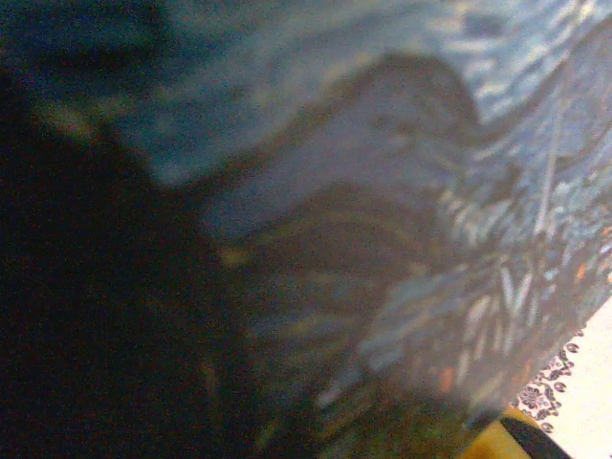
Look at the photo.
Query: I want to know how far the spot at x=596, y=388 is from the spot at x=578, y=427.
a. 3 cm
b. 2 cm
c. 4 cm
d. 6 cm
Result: d. 6 cm
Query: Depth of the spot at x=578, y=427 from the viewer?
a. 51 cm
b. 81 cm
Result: a. 51 cm
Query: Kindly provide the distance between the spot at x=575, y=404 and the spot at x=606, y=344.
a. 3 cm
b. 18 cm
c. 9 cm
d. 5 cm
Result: c. 9 cm
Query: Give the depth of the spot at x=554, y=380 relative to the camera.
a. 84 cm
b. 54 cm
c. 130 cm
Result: b. 54 cm
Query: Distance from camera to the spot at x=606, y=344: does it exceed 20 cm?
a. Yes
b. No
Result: a. Yes
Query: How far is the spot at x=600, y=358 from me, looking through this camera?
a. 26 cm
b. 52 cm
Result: b. 52 cm
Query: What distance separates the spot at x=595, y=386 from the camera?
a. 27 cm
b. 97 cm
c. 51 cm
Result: c. 51 cm
